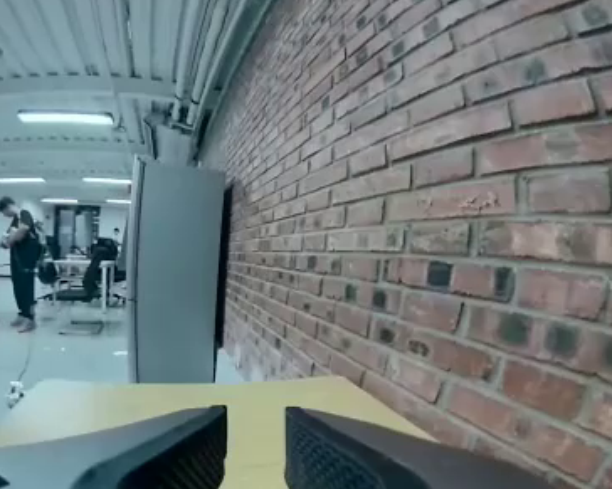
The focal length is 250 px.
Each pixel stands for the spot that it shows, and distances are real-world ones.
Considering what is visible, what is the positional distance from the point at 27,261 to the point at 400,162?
350.1cm

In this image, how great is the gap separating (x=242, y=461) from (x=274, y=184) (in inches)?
36.72

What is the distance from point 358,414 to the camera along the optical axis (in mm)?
384

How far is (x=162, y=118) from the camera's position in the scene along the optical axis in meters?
2.929

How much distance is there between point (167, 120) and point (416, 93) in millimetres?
3483

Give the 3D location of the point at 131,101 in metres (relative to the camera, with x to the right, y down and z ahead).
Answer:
(-2.121, -1.945, 2.630)

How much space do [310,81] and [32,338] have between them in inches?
125.21

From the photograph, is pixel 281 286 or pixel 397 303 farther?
pixel 281 286

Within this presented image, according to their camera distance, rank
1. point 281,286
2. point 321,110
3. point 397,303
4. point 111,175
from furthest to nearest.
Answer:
point 111,175 → point 281,286 → point 321,110 → point 397,303

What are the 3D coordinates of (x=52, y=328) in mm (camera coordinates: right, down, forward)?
(-2864, 892, 1907)

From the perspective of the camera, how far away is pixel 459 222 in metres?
0.387

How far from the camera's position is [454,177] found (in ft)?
1.313

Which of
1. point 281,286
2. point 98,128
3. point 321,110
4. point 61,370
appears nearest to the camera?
point 321,110

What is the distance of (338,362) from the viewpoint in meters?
0.579

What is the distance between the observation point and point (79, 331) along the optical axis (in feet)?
6.602

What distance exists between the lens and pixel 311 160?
2.584 ft

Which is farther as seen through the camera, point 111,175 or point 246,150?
point 111,175

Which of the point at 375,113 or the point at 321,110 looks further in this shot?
the point at 321,110

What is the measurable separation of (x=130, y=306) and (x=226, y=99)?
1981 millimetres

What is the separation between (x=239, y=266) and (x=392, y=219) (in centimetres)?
99.7

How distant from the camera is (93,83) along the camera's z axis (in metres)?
2.010

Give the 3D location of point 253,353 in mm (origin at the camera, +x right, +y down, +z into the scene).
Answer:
(-226, 488, 1047)

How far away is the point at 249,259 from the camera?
1.208 meters
